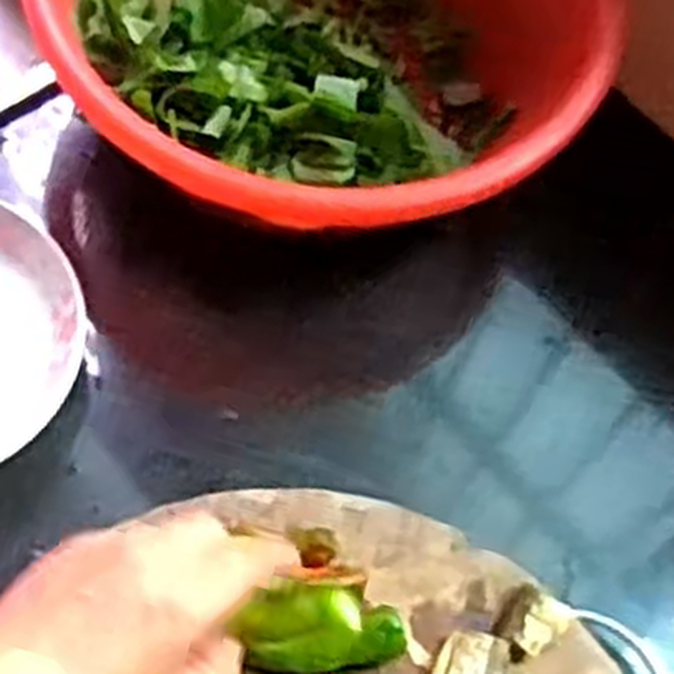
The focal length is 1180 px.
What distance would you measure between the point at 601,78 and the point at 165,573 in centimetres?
36.3

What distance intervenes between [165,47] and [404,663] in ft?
1.141

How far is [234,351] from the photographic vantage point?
82.9 centimetres

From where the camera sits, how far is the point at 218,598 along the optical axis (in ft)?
1.300

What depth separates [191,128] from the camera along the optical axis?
0.624 m

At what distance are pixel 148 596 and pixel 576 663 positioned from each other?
246 millimetres

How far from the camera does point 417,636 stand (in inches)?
21.86

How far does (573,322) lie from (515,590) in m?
0.279

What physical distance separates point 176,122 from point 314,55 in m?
0.105

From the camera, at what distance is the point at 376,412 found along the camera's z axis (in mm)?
836

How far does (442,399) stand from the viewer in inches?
32.56

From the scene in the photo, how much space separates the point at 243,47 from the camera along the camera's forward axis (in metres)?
0.676

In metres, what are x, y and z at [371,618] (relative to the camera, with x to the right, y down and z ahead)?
(0.015, 0.124, 0.516)

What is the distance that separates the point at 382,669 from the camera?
1.761 ft

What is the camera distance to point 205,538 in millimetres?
425

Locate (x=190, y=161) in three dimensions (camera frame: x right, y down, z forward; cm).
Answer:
(-7.8, -9.1, 62.0)

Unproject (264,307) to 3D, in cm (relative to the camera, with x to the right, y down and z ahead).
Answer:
(-5.2, -1.9, 82.7)

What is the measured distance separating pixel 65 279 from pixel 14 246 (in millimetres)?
39
